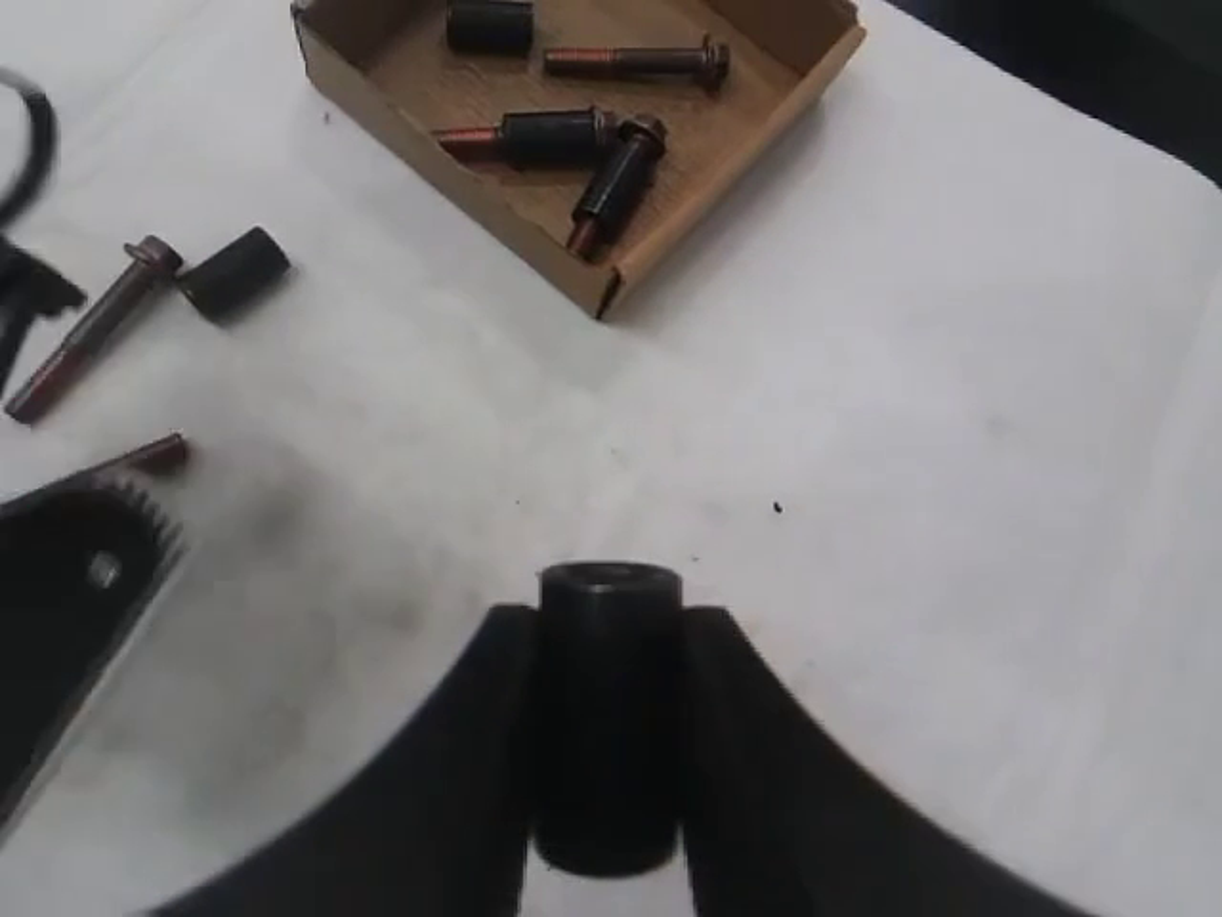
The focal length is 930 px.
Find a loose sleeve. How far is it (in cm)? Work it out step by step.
Location: (235, 274)
Edge pixels: (191, 303), (279, 249)
Size in pixels = √((279 − 191)² + (303 − 249)²) = 103 px
Actual size ≈ 3.4 cm
Distance = focal length × actual size / size in pixels = 930 × 3.4 / 103 = 30.7 cm
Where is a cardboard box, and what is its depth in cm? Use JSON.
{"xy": [384, 113], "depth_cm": 33.4}
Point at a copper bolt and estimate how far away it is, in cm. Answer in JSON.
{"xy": [640, 63], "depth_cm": 37.9}
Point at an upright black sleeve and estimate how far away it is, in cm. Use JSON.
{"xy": [608, 734], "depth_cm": 10.4}
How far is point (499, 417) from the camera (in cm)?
33.2
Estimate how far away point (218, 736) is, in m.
0.285
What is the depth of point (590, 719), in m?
0.105
